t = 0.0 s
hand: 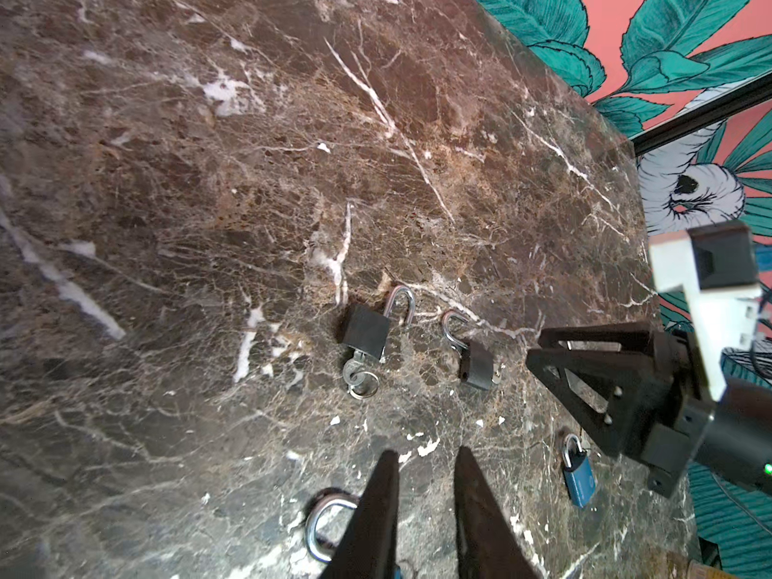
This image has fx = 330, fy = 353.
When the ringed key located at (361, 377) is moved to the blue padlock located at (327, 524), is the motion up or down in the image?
down
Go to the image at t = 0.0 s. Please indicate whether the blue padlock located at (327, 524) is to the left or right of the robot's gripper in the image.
left
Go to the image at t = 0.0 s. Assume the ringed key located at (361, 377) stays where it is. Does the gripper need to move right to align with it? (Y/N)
N
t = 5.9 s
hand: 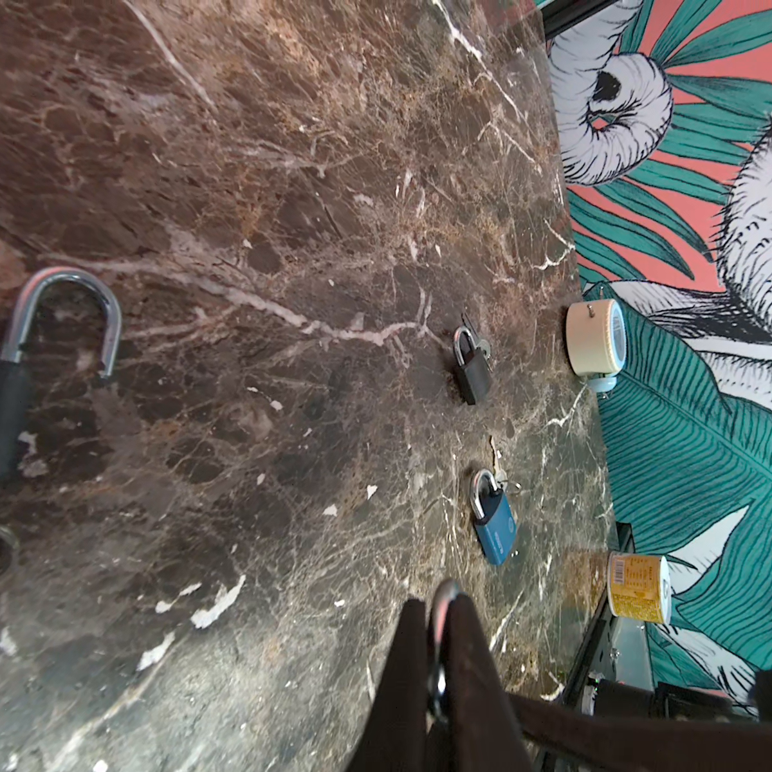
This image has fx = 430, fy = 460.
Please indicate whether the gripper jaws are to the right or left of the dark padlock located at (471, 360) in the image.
left
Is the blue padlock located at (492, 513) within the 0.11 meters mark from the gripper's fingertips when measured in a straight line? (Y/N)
N
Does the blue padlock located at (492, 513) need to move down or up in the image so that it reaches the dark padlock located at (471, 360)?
up
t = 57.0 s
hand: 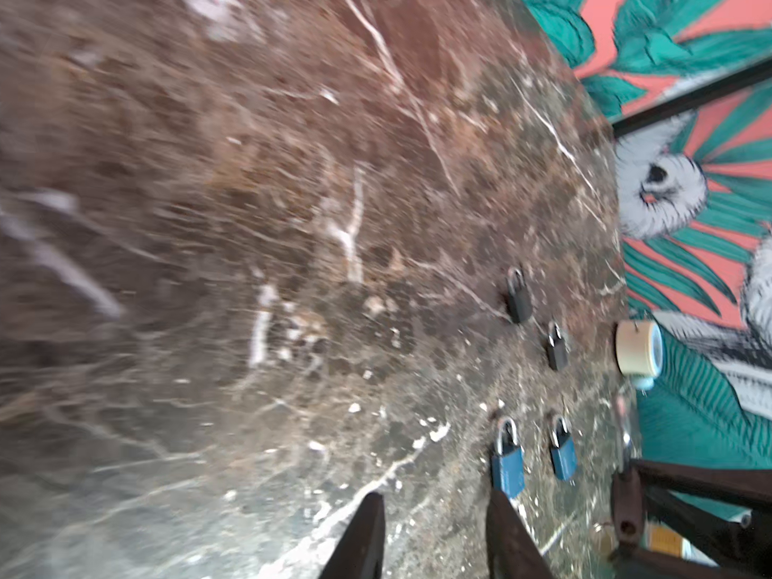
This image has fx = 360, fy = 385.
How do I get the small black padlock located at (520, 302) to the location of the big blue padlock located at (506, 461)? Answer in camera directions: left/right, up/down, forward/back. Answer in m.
0.024 left, 0.125 down and 0.050 back
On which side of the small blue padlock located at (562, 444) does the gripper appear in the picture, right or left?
left
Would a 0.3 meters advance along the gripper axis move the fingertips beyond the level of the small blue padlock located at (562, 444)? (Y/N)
Y
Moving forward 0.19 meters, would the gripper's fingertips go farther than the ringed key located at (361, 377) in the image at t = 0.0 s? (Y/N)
Y
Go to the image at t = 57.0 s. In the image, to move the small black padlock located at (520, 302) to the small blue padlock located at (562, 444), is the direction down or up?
down
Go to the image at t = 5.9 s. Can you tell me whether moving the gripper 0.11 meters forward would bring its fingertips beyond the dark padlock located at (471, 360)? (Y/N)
N
